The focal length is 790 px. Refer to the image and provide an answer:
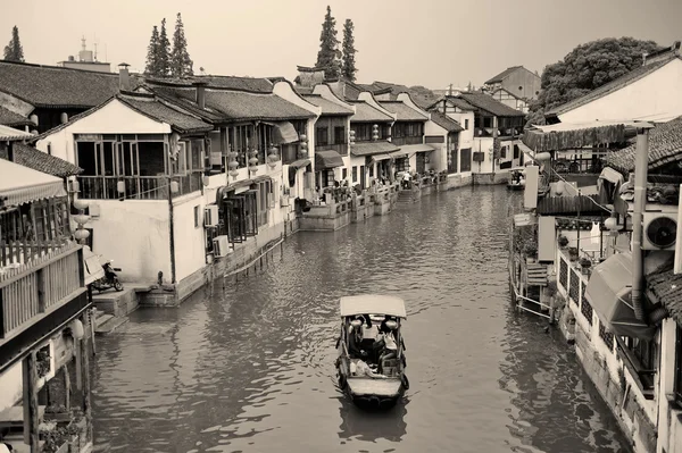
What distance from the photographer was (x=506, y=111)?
78625 millimetres

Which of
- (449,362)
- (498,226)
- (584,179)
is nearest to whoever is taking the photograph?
(449,362)

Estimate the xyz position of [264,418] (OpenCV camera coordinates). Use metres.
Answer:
(-1.75, 4.38, 18.09)

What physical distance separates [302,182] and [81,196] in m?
20.7

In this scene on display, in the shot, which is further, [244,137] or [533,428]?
[244,137]

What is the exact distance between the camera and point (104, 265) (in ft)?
86.1

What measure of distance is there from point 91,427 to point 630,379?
10.5 m

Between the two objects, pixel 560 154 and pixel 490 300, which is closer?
pixel 490 300

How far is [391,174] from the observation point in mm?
62719

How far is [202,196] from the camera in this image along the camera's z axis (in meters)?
30.8

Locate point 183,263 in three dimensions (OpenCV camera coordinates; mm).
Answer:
(-5625, 1340, 28328)

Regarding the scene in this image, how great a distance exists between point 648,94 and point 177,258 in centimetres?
1872

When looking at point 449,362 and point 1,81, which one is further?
point 1,81

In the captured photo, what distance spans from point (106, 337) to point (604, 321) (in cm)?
1549

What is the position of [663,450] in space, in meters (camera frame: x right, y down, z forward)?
(5.16, 3.59, 12.70)

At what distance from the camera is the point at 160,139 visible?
89.6 feet

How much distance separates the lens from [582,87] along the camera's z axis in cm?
5159

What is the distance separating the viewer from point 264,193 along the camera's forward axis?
3884cm

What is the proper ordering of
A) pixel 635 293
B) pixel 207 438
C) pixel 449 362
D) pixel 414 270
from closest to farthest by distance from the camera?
pixel 635 293
pixel 207 438
pixel 449 362
pixel 414 270

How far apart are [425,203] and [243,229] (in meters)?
24.1

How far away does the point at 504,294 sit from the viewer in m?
29.5

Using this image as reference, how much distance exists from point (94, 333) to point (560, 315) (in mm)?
13944

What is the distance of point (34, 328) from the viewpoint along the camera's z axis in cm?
1221
